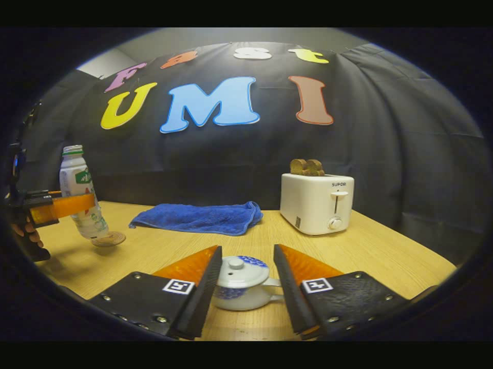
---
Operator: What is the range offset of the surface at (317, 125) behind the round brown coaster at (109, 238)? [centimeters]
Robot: 27.2
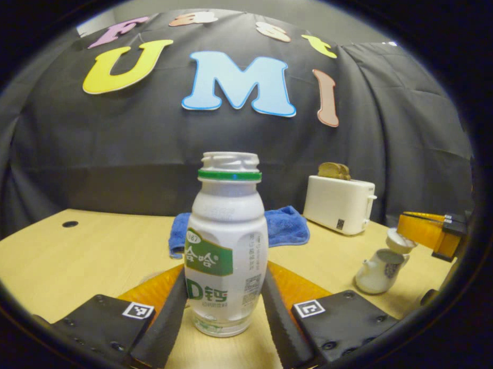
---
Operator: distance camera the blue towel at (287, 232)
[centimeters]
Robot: 40.7
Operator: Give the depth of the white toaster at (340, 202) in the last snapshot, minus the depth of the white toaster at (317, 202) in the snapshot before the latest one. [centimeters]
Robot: 13.4
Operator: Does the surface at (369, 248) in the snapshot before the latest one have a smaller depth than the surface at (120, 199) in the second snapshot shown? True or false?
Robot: True.
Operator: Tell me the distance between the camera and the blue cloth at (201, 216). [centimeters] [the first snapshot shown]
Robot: 41.1
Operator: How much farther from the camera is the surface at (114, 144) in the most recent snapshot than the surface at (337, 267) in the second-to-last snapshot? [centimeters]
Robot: 23.4
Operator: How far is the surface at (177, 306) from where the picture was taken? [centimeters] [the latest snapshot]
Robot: 7.7
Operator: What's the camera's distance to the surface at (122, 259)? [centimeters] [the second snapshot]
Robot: 24.7
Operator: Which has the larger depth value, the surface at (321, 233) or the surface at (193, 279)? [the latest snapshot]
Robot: surface at (321, 233)
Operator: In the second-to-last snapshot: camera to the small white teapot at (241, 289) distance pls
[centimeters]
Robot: 11.4
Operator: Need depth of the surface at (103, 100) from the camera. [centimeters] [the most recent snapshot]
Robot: 38.3
